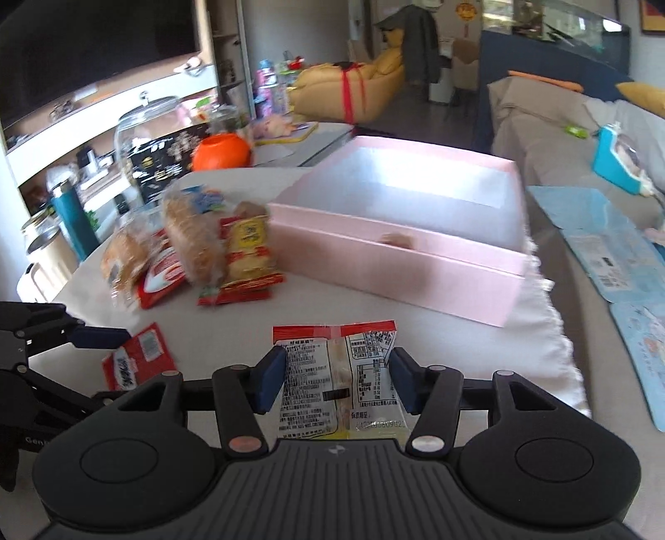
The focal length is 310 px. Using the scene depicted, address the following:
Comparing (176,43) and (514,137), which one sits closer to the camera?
(514,137)

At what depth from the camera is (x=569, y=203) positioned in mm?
539

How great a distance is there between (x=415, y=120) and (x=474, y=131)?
1.189m

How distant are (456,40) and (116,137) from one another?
9.677 feet

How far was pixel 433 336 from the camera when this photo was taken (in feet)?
0.703

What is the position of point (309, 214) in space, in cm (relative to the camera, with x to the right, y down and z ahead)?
(-2.2, -5.1, 23.7)

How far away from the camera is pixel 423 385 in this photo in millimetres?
89

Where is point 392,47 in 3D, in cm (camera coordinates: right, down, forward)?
(34.5, -144.6, 150.4)

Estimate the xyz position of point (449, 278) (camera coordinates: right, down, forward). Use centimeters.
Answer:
(7.8, -0.1, 20.6)

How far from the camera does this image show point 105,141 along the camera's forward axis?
1.501 metres

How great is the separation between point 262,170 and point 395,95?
1.641m

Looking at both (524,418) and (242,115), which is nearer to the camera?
(524,418)

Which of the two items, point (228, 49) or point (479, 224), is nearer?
point (479, 224)

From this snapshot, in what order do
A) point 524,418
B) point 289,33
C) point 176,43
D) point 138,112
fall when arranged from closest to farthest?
1. point 524,418
2. point 138,112
3. point 176,43
4. point 289,33

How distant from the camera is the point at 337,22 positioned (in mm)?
3475

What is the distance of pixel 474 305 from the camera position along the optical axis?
0.208 meters

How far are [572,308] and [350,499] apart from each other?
0.472m

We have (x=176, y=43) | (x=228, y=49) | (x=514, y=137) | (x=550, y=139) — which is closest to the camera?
(x=550, y=139)

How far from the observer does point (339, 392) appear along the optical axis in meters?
0.119

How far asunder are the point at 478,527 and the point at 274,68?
3.813 meters

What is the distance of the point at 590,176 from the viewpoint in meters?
0.632

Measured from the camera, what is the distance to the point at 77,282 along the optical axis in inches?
11.51

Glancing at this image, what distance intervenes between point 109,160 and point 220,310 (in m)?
2.184
